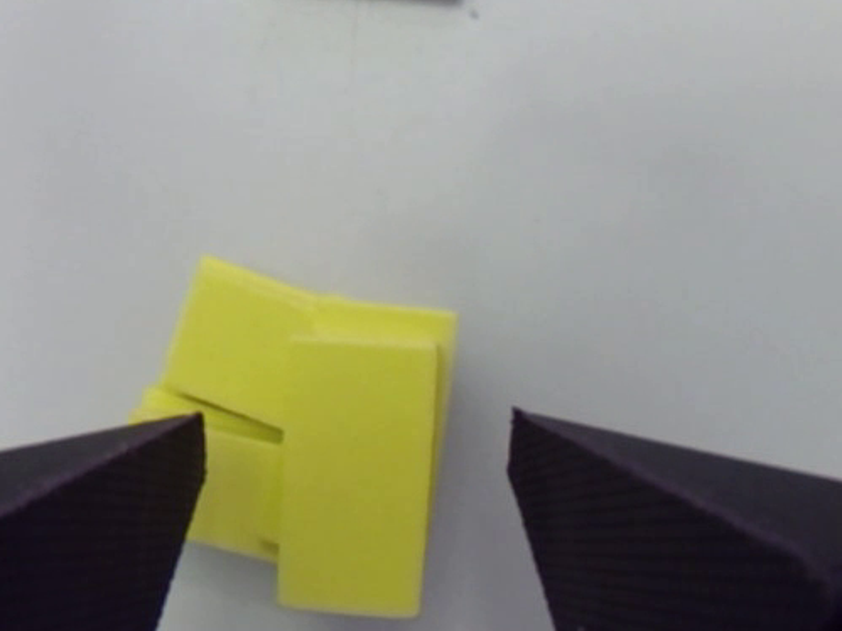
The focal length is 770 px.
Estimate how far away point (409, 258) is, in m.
0.145
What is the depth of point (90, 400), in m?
0.150
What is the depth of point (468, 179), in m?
0.145
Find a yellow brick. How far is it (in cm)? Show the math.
Pixel: (358, 449)
Endpoints: (282, 470), (430, 480)
Size in the image = √((430 - 282)² + (480 - 470)²) = 148 px
Physical size ≈ 2.2 cm
Distance from the camera = focal length × physical size / size in the image = 770 × 2.2 / 148 = 11.4 cm
